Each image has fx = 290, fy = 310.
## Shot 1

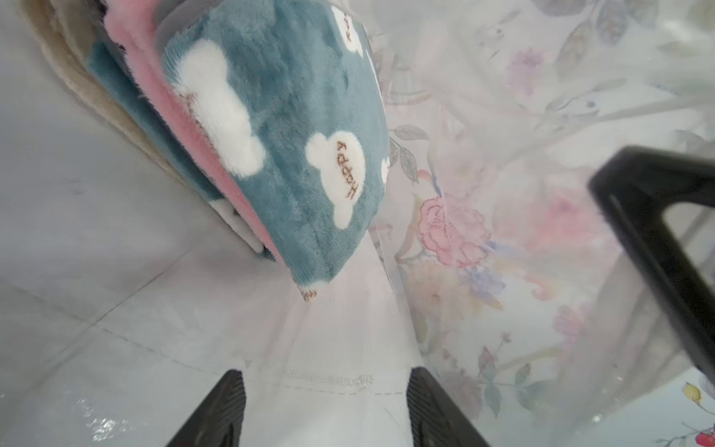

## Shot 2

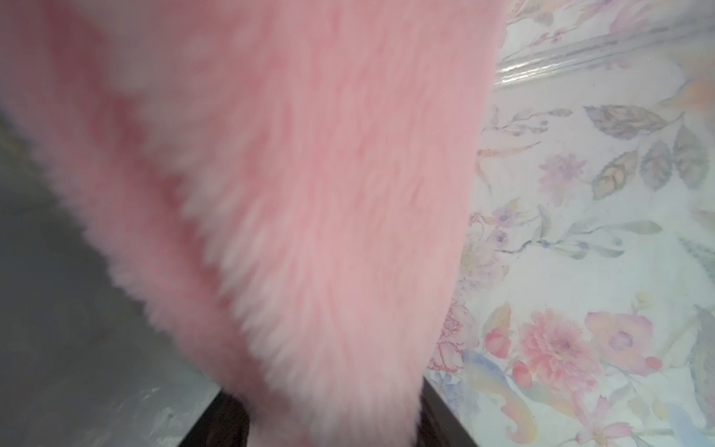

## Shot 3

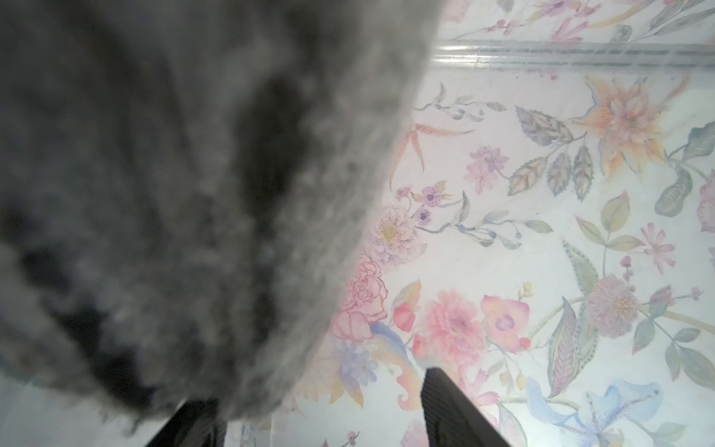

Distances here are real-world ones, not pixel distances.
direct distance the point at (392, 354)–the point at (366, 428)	0.12 m
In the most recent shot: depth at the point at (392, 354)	0.51 m
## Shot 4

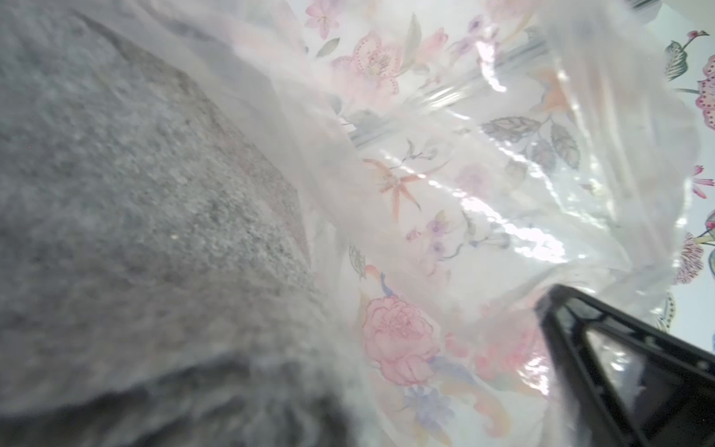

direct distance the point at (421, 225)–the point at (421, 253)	0.06 m
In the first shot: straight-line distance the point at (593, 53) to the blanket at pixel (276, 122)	0.69 m
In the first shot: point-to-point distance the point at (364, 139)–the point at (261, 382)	0.20 m
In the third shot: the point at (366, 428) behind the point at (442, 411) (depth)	0.40 m
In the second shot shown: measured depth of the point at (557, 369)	0.51 m
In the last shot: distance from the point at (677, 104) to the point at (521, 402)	0.60 m
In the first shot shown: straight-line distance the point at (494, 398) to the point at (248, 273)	0.57 m
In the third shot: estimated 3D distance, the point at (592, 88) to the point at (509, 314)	0.46 m
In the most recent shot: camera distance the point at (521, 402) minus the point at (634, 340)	0.40 m
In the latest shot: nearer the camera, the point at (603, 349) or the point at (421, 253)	the point at (603, 349)
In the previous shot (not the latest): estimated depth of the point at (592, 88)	0.64 m
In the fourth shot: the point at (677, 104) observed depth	0.62 m
